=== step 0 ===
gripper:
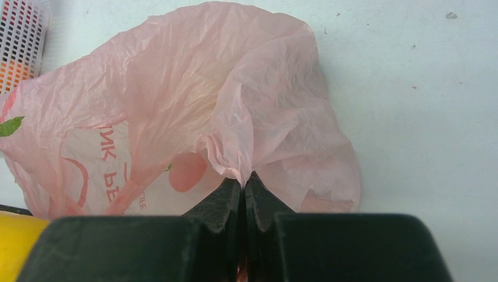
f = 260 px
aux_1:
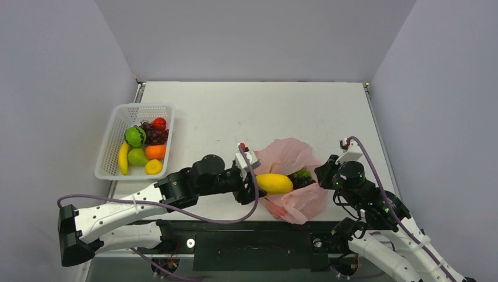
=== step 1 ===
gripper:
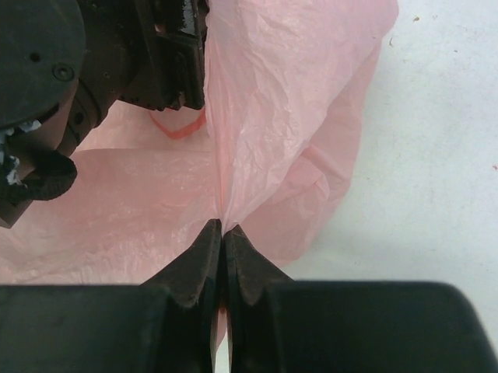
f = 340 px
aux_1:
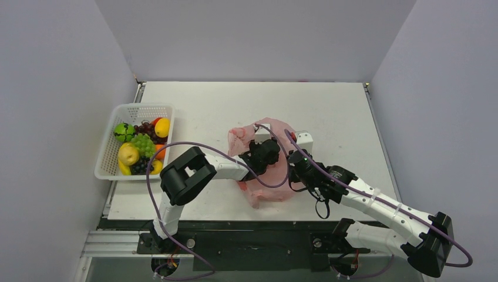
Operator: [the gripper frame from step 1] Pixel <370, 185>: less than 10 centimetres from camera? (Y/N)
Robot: N.
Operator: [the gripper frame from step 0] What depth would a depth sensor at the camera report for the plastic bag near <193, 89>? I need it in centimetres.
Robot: Roughly 23.4 centimetres from the viewpoint.
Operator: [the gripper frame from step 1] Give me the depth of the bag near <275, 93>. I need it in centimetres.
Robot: 18.0 centimetres or so.
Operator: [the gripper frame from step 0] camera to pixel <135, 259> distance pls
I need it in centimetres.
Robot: 2.9 centimetres or so.
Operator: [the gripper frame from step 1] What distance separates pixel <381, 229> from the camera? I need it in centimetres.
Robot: About 29.3 centimetres from the camera.
